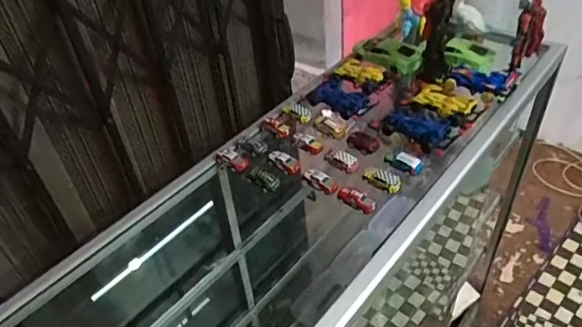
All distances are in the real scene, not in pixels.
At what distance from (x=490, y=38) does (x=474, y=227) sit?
1.181 meters

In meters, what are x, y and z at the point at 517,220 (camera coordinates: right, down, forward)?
(1.037, 0.259, 2.169)

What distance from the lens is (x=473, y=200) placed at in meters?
2.255

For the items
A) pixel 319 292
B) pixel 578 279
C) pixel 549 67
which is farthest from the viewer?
pixel 578 279

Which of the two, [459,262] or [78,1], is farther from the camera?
[459,262]

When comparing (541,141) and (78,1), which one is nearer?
(78,1)

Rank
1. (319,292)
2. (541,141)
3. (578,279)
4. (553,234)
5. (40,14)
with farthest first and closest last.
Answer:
(541,141), (553,234), (578,279), (319,292), (40,14)

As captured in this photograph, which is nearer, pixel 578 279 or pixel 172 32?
pixel 172 32

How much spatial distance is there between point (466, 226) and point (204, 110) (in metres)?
1.427

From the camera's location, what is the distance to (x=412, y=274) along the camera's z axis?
1942 millimetres

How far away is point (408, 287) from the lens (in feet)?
6.210

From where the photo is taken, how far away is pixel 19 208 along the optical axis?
0.903 metres

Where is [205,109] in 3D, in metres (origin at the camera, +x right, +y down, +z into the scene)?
(-0.217, -0.137, 1.200)

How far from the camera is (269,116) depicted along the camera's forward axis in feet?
3.074

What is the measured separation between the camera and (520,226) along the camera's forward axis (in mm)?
2113

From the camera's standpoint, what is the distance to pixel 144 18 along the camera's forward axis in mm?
928

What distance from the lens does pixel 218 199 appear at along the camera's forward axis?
969mm

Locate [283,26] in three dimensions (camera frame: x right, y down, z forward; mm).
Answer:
(-20, -349, 1209)

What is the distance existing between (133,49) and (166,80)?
0.300 ft

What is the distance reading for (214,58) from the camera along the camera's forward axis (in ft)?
3.664

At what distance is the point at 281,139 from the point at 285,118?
0.050m

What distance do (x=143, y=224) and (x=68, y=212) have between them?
267 millimetres

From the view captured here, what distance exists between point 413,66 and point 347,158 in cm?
34.4
